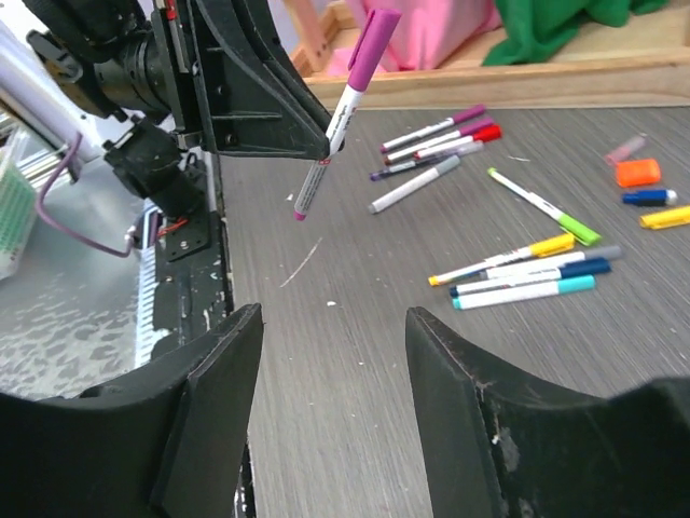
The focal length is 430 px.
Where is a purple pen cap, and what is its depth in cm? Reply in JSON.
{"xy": [382, 22], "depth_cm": 19.8}
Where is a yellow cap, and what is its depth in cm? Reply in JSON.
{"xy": [562, 243], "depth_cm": 39.7}
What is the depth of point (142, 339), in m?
0.527
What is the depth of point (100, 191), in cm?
77.2
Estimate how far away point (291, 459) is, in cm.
38.3
